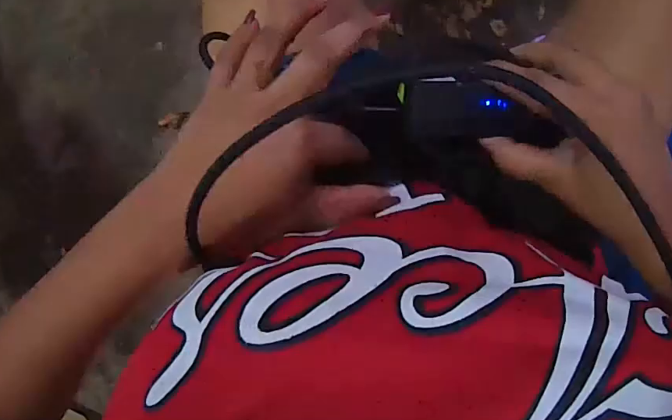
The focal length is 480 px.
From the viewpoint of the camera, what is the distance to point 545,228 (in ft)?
0.93

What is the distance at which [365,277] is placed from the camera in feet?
0.55

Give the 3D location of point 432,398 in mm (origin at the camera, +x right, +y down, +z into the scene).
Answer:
(28, 55, 131)

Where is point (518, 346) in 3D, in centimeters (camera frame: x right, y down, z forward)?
(6.0, 4.5, 14.7)

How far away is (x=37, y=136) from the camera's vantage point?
3.022 feet

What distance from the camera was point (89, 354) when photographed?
0.22 metres

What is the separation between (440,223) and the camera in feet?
0.73

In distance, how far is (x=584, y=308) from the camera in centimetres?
16.2

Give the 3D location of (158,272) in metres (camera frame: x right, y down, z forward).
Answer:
(-0.090, 0.031, 0.231)

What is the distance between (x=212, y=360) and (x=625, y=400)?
136mm

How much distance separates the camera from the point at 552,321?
0.511ft

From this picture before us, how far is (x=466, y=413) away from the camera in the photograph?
12.9 centimetres

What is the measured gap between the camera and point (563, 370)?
13.9 cm
